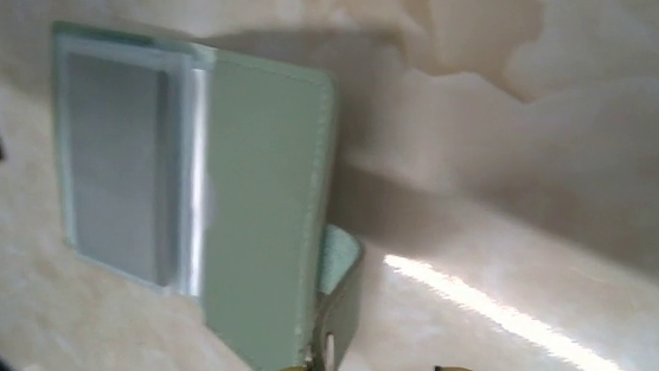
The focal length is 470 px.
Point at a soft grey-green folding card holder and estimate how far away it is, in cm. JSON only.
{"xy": [194, 148], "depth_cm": 16.9}
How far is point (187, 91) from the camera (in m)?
0.17
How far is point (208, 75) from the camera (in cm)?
15.9
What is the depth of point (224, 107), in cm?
15.1
